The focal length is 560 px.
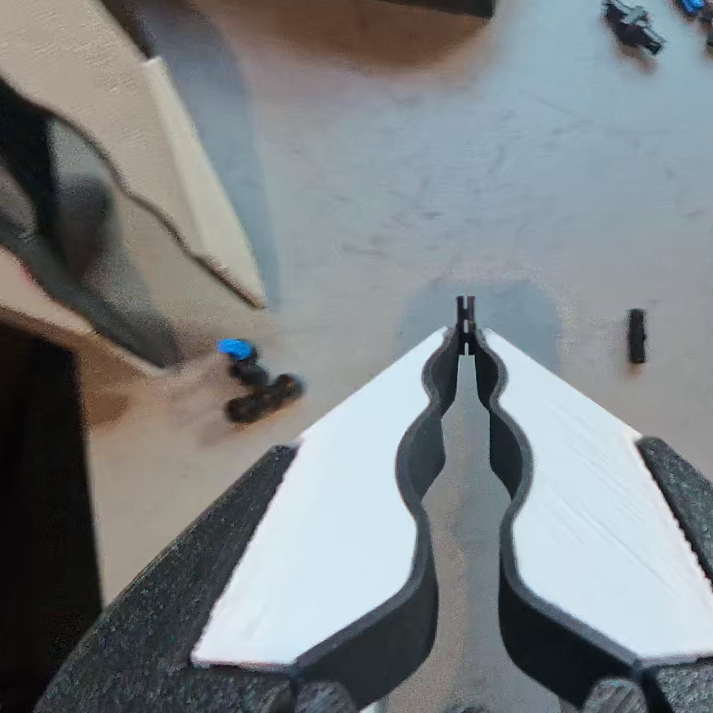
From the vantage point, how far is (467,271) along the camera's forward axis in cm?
17.4

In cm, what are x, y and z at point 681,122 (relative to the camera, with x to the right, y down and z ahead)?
(10.3, -7.4, 16.4)

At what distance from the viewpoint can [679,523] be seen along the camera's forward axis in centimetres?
7.2

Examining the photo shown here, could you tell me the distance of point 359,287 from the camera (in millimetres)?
182

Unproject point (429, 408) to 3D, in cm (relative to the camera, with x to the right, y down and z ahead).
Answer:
(1.5, 1.0, 10.3)

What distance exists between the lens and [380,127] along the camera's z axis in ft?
0.621

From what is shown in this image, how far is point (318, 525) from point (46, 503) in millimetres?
264

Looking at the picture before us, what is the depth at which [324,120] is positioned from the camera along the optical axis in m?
0.195

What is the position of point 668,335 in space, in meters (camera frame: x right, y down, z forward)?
(0.094, -0.007, 0.154)

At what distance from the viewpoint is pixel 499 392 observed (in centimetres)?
10.7

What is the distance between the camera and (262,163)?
198mm

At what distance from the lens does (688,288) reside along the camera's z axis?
15.4 centimetres

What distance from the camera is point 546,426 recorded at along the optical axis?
0.095 metres
